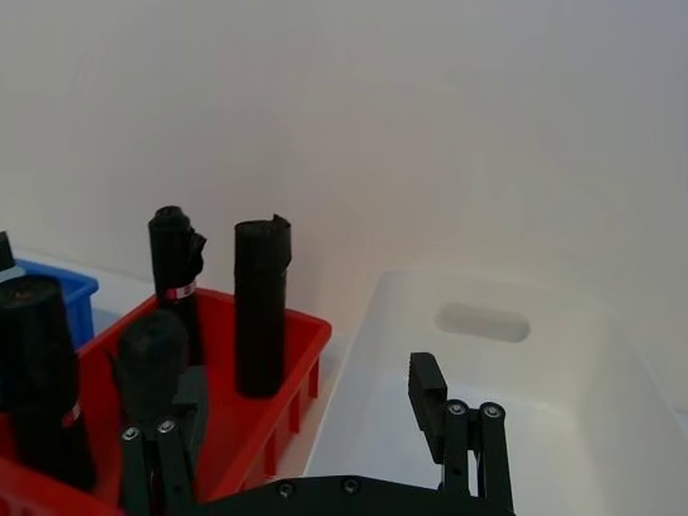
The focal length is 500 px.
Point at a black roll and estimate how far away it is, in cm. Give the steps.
Position in the image: (261, 240)
Edges: (236, 306), (284, 306)
Apparent span = 284 − 236 = 48 px
Actual span ≈ 4.1 cm
Depth = focal length × actual span / apparent span = 500 × 4.1 / 48 = 42.7 cm
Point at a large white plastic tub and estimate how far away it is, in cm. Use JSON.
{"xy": [598, 446], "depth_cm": 38.2}
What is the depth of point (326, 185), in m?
0.520
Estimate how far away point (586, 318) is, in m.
0.420
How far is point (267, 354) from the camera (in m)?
0.438
